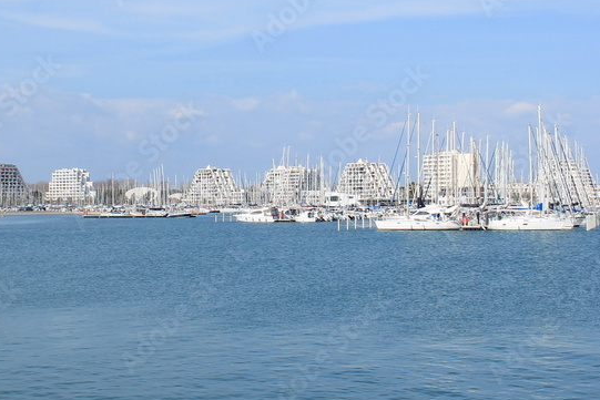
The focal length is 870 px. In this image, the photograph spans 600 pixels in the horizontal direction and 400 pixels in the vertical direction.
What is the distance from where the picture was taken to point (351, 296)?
3447 centimetres

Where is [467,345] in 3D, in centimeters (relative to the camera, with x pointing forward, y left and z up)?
(2364, -443, -386)

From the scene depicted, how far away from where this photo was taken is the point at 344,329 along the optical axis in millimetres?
26058

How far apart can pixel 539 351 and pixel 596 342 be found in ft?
7.24

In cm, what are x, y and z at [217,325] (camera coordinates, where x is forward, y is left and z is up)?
(2687, 255, -387)

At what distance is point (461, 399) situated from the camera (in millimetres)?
17812

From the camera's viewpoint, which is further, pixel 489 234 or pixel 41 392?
pixel 489 234

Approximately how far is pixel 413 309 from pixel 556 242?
40699 millimetres

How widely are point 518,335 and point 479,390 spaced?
7.12m

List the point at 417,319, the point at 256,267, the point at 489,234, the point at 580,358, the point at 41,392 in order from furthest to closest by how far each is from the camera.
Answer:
the point at 489,234 → the point at 256,267 → the point at 417,319 → the point at 580,358 → the point at 41,392

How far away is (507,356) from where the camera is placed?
2209cm

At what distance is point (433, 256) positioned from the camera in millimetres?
54939

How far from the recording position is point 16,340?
23940 millimetres

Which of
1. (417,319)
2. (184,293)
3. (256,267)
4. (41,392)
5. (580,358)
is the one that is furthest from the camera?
(256,267)

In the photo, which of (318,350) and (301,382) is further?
(318,350)

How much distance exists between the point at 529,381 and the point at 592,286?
66.2 ft

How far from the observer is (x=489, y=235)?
78120 mm

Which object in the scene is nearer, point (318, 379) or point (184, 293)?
point (318, 379)

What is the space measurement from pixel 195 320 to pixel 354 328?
516cm

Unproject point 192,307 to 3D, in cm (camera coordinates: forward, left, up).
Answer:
(3103, 386, -385)

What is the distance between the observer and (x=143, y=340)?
23971mm

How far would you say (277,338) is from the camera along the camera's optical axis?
2443 centimetres

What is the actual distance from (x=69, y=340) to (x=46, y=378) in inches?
190
